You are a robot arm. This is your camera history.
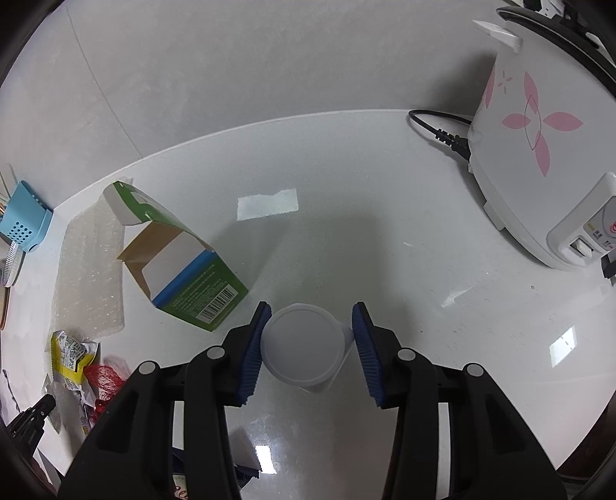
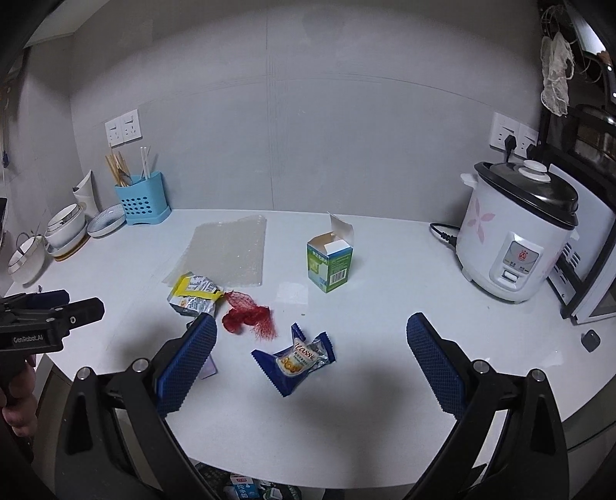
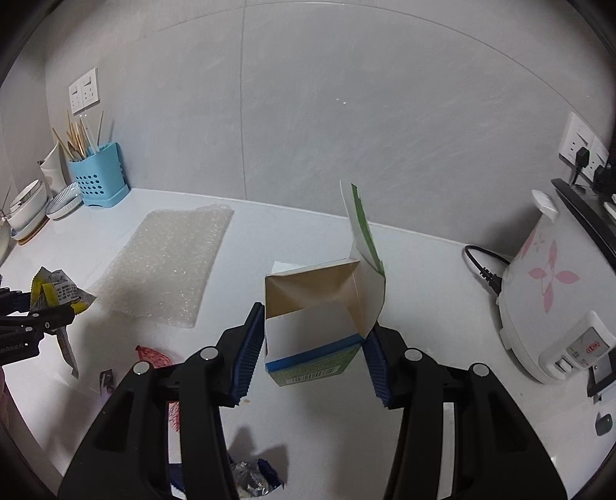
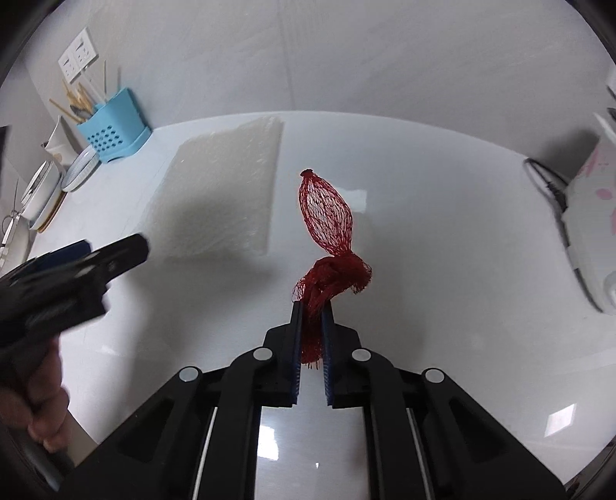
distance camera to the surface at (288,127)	31 cm
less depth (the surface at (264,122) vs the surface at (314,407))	the surface at (314,407)
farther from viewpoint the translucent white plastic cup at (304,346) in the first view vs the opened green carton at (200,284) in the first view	the opened green carton
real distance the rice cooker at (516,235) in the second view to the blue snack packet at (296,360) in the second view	37 cm
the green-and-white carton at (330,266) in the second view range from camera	35 cm
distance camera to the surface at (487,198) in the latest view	23 cm
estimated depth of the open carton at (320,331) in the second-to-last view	9 cm
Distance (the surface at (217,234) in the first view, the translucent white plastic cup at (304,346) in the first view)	15 cm
